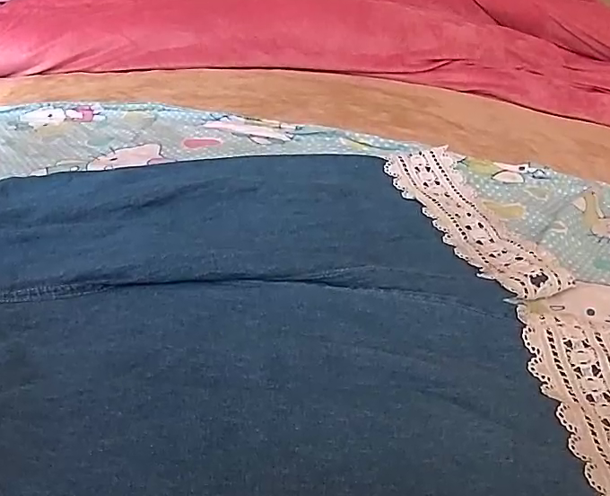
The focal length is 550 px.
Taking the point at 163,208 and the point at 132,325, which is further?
the point at 163,208

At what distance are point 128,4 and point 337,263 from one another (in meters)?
0.729

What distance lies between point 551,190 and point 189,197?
346mm

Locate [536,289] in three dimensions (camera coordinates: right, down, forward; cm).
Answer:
(15.4, 2.0, 34.3)

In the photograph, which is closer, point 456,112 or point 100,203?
point 100,203

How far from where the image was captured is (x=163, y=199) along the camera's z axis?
38.6cm

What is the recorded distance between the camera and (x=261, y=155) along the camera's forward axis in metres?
0.471

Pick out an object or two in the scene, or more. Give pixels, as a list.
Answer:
- lace hem (596, 410)

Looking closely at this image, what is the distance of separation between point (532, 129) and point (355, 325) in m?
0.581

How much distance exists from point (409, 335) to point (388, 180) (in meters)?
0.228

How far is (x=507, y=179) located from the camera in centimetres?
51.1

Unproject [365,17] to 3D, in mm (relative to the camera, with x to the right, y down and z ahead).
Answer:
(106, -383, 851)

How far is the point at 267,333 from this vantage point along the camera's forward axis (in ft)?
0.870

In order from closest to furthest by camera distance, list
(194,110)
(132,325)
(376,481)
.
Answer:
(376,481) → (132,325) → (194,110)

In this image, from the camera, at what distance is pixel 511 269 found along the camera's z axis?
36.6 cm

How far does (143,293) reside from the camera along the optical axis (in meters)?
0.287

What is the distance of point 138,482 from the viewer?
187mm

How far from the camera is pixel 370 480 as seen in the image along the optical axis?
19.7 centimetres
